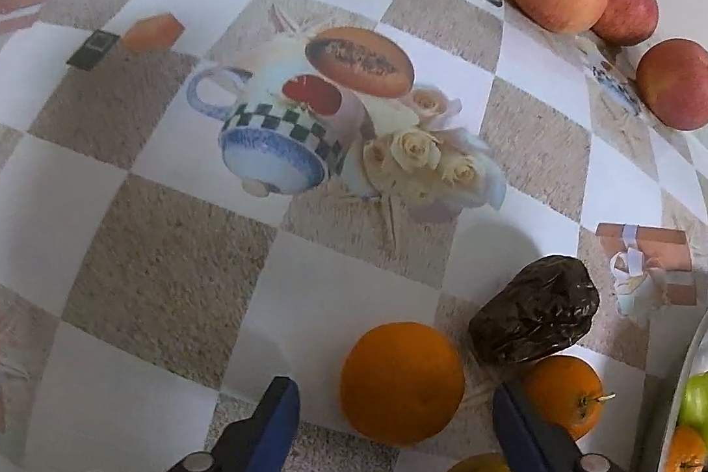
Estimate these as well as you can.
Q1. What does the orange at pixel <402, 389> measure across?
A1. about 38 millimeters

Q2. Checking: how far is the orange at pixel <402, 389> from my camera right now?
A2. about 110 millimeters

